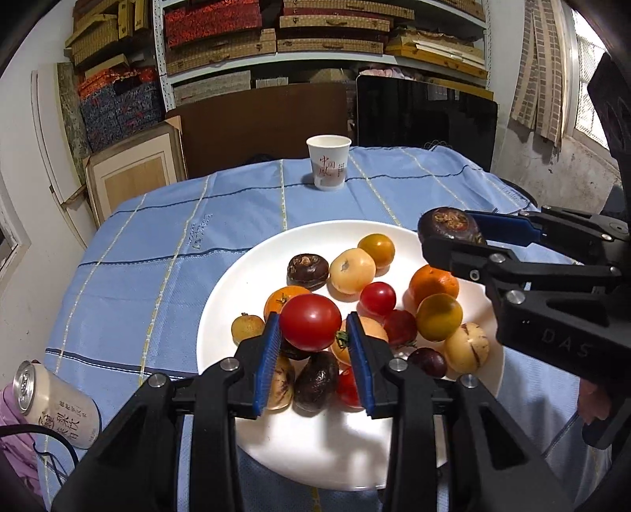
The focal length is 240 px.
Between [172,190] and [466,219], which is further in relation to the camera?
[172,190]

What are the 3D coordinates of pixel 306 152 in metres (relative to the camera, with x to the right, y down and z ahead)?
(-0.025, -0.541, 1.138)

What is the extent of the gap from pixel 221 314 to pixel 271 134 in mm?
1085

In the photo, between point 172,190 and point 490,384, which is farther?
point 172,190

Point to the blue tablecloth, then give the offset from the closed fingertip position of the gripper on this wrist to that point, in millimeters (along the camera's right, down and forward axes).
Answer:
(158, 244), offset (-234, -58, 188)

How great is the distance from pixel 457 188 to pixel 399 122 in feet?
2.790

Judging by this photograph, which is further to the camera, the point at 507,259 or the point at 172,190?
the point at 172,190

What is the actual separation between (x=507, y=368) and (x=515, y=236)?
0.145m

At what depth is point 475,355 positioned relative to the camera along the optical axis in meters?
0.140

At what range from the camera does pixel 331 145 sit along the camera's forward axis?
38.1 centimetres

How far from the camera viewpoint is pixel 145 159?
3.002ft

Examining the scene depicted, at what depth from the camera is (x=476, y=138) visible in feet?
3.682

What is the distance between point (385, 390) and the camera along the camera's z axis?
6.9 cm

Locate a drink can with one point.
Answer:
[53, 406]

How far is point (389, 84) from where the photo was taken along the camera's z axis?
900 mm

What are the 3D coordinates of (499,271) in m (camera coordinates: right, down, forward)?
(0.074, 0.005, 0.075)

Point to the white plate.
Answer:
(237,299)

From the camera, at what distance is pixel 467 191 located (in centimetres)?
38.9

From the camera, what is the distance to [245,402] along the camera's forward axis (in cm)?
6.3

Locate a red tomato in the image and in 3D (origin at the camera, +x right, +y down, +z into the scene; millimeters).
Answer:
[310,323], at (0, 29, 106)

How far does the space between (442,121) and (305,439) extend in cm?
146.4
